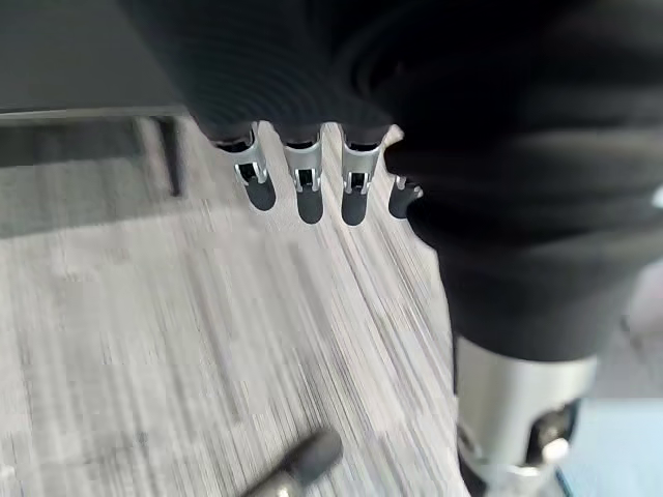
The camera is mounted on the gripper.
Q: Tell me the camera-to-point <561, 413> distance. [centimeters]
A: 8.1
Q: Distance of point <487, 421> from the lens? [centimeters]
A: 8.9
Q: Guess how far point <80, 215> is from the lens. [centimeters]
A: 56.4
